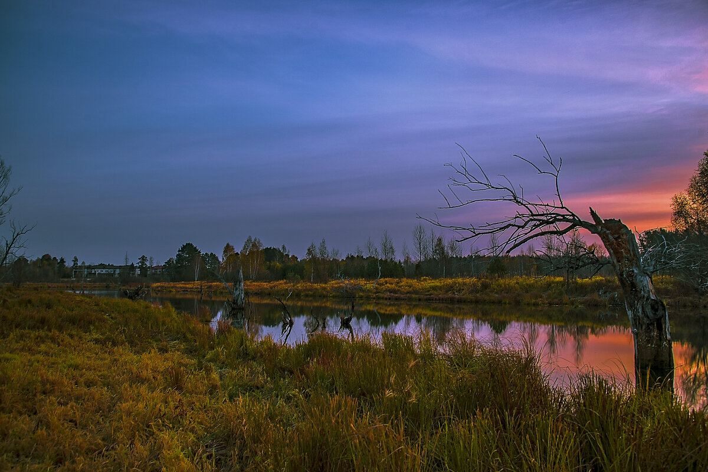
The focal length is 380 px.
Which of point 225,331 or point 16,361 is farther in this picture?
point 225,331

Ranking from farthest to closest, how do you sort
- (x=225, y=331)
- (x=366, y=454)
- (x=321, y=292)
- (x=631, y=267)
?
(x=321, y=292) → (x=225, y=331) → (x=631, y=267) → (x=366, y=454)

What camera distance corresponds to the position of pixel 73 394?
4410mm

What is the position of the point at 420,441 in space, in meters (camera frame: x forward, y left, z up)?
(2.74, -0.47, -1.47)

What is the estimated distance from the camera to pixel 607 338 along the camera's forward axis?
14742 millimetres

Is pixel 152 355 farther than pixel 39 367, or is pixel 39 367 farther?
pixel 152 355

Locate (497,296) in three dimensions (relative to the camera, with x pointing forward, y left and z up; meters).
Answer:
(32.44, -12.16, -5.15)

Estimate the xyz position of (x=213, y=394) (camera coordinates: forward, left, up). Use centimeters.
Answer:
(541, 198, -224)

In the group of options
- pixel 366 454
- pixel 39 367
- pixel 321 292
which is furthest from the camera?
pixel 321 292

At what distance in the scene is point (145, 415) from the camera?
160 inches

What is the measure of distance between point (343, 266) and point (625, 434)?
2503 inches

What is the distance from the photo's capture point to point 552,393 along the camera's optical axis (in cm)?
368

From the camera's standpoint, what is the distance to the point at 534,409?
3.23 m

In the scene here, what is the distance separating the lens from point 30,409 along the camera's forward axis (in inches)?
155

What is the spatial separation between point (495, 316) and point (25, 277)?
143 feet

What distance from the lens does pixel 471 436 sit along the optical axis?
8.82 ft

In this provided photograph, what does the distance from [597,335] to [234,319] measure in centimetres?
1664

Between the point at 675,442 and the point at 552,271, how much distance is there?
4.45 m

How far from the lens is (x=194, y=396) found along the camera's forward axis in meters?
5.07

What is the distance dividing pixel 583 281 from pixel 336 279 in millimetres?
33237

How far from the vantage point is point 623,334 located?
15.8 metres

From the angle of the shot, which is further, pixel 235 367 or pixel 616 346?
pixel 616 346

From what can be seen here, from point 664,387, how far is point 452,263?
48.8m
